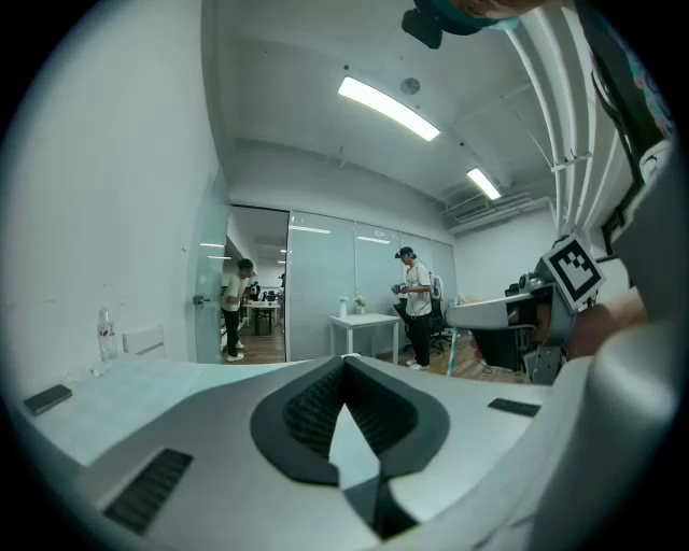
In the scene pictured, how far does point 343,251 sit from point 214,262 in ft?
5.737

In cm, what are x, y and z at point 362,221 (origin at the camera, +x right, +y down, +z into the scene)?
(32.4, -93.2, 271.1)

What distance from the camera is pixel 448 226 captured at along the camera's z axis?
4021 mm

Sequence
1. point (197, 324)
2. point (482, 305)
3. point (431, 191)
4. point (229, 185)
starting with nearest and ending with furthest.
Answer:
point (482, 305)
point (197, 324)
point (229, 185)
point (431, 191)

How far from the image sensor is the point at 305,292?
2.186 meters

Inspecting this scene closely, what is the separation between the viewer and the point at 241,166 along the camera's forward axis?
1927 millimetres

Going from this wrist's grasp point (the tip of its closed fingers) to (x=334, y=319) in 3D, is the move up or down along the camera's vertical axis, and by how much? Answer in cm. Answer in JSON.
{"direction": "down", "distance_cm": 51.3}

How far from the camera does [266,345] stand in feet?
9.021

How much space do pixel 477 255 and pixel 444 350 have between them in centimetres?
274.1

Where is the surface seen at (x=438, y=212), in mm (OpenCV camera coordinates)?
(2581, -1701, 3887)

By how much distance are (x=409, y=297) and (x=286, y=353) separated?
1803mm

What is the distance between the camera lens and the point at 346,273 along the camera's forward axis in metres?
2.473

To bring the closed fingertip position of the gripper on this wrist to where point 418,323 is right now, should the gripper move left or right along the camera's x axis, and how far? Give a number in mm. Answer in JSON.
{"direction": "right", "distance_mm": 960}

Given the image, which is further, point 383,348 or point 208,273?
point 383,348

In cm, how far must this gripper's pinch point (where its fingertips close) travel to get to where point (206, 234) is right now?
182.3

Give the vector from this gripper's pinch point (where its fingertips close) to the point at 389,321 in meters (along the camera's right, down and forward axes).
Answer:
(0.576, 0.538, 1.884)

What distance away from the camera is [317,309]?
7.310 feet

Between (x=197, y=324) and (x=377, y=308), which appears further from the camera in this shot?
(x=377, y=308)

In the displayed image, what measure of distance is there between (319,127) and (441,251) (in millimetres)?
3677

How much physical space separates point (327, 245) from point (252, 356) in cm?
209.9

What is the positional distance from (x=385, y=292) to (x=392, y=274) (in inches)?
13.81

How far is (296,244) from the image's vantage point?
221.0cm

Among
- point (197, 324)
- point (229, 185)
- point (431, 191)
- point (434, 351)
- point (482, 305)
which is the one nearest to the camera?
point (482, 305)

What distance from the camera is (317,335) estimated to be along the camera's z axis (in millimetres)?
2182

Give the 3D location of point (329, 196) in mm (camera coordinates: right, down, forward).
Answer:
(-223, -1304, 2526)

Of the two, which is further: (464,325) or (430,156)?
(430,156)

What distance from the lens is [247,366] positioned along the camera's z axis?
58.4cm
